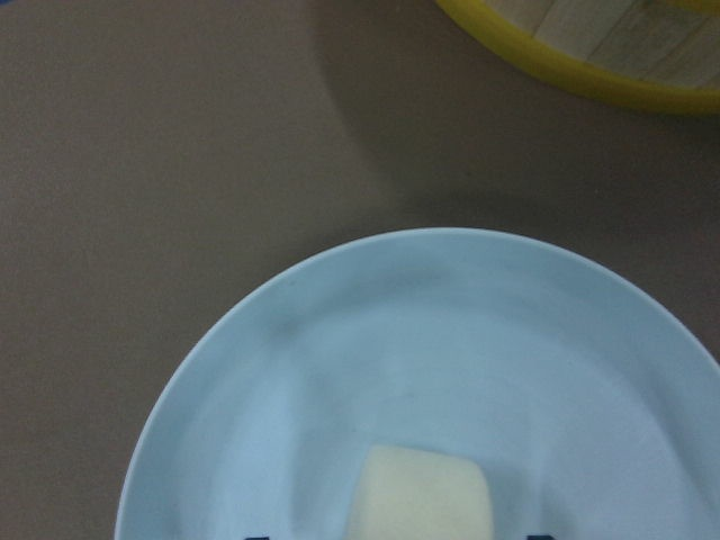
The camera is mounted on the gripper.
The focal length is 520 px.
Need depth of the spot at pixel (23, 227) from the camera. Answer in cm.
Approximately 17.6 cm.

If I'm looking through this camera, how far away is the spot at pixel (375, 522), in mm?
142 mm from the camera.

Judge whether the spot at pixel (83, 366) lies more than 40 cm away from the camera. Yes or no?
no

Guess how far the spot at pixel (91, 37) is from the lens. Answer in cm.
I'd say 18.2 cm.

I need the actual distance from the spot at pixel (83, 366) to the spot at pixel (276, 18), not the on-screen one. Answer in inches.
I get 5.3 in.

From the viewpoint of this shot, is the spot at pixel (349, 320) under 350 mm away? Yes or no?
yes

